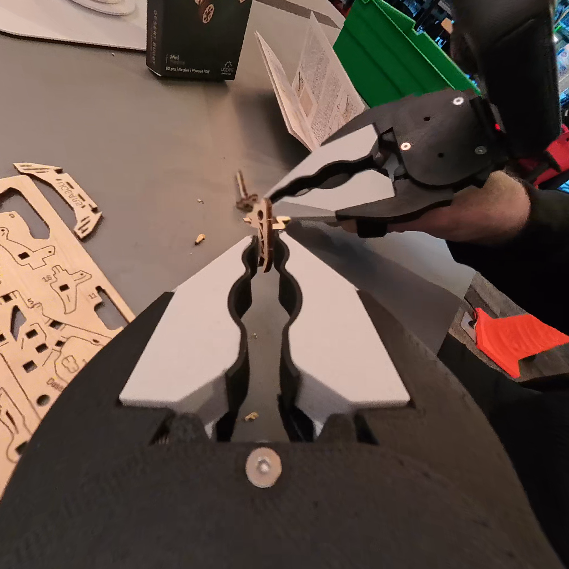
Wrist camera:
Can you tell me whether point (407, 367) or point (494, 261) is closer to the camera?
Point (407, 367)
Does point (151, 278) lie farther from the camera than point (233, 318)? Yes or no?
Yes
what depth is point (181, 65) at
Give it in cm. Roughly is fine. Say it as you would aloud.
Twenty-five centimetres
i need the depth for point (201, 53)
Give it in cm. Roughly is fine. Say it as you would aloud.
Twenty-five centimetres
